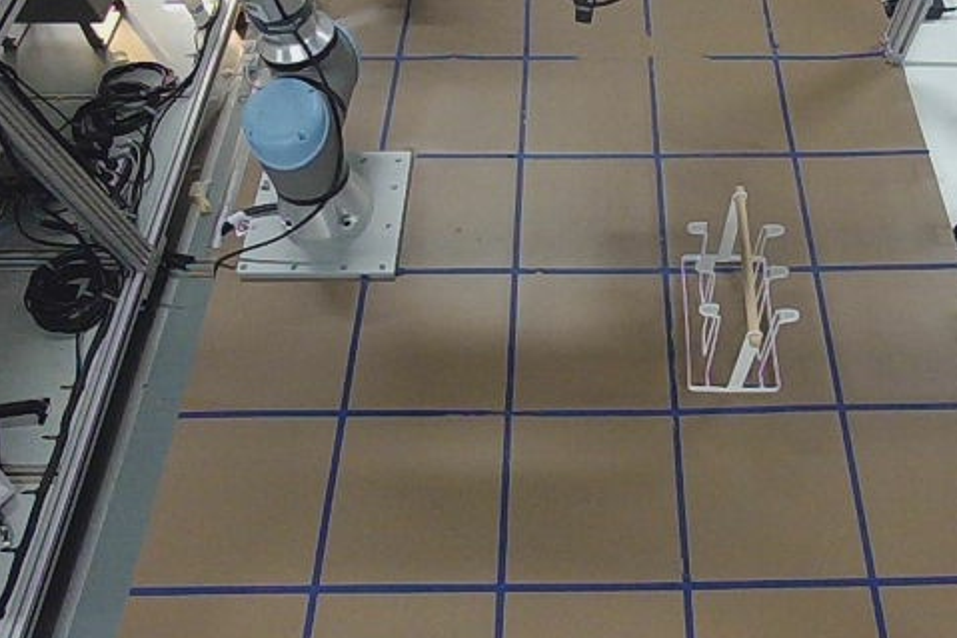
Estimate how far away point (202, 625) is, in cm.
92.3
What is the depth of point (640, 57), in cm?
141.4
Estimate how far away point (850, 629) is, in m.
0.916
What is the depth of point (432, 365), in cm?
110.0
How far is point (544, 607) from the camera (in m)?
0.932
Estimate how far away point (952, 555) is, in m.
0.956
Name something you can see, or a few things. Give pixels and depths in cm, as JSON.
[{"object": "white wire cup rack", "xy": [730, 321], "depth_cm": 112.6}]
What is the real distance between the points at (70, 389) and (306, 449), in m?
1.127
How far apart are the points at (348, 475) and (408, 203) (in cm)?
46.6
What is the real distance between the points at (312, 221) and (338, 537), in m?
0.481
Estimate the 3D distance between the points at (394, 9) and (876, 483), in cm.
125.0
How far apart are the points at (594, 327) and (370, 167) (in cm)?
49.1
